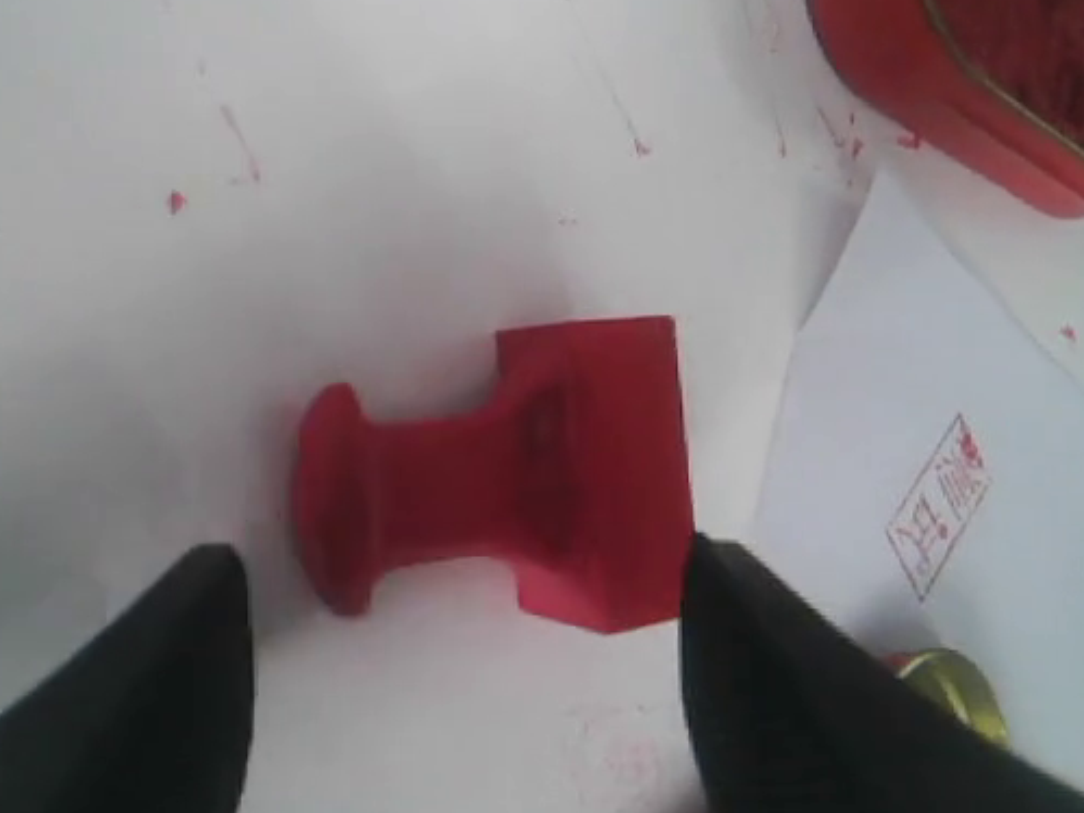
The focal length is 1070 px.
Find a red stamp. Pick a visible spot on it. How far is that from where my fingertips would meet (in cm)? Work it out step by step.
Where the fingertips would meet: pixel (465, 619), depth ≈ 12.0 cm
Red stamp: pixel (509, 481), depth ≈ 15.3 cm
Forward = object depth - fingertip depth = 15.3 - 12.0 = 3.3 cm
Right of the fingertips ≈ 0.7 cm
Down from the fingertips ≈ -1.1 cm
Straight-line distance = √(forward² + right² + down²) = √(3.3² + 0.7² + (-1.1)²) = 3.5 cm
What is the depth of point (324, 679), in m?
0.142
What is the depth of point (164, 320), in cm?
13.7
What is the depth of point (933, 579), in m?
0.226
